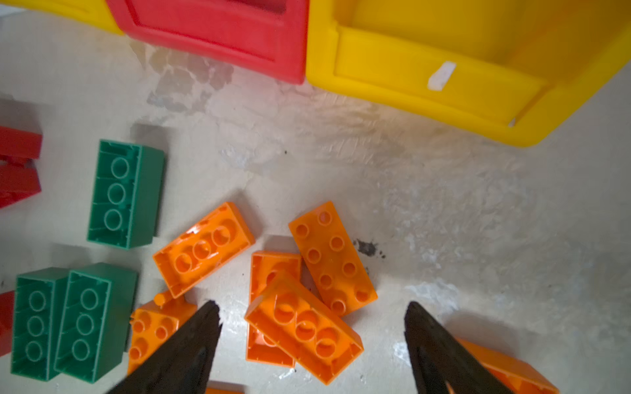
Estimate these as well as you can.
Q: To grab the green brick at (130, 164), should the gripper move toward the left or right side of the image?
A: left
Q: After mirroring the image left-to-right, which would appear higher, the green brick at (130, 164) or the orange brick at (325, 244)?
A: the green brick
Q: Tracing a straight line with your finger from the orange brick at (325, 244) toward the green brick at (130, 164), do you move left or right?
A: left
